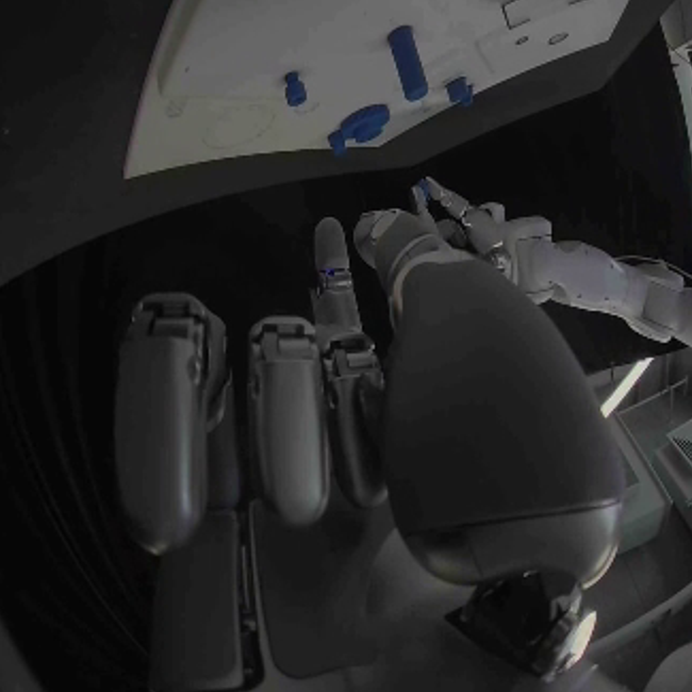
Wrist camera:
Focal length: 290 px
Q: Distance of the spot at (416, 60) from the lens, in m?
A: Approximately 0.132 m
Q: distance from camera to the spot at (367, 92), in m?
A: Approximately 0.220 m
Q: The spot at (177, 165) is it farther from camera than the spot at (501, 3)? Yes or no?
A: Yes
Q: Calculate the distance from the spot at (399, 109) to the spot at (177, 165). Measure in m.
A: Approximately 0.253 m
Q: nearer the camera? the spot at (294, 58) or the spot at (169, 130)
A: The spot at (294, 58)
